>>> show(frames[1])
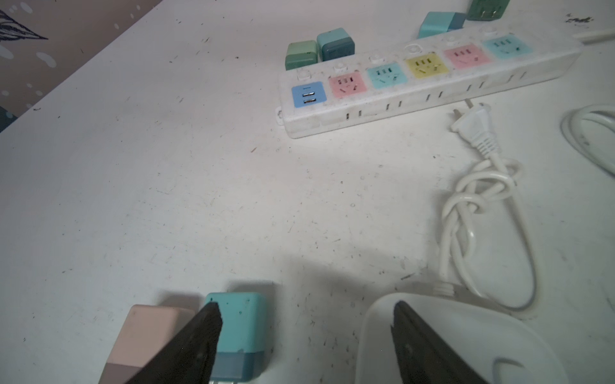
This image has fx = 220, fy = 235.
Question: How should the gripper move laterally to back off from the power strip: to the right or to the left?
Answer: left

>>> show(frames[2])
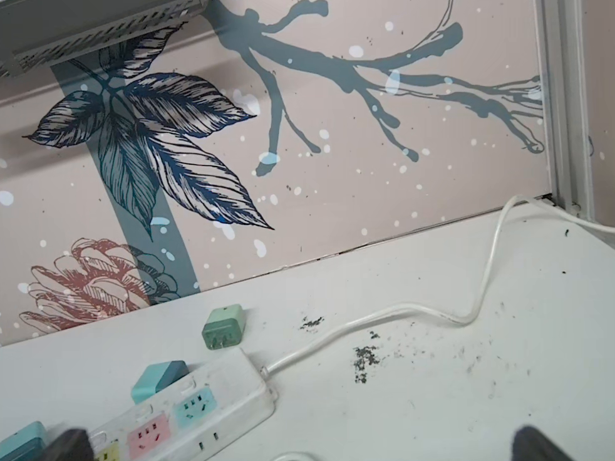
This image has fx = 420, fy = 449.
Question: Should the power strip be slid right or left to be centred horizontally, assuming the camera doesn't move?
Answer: right

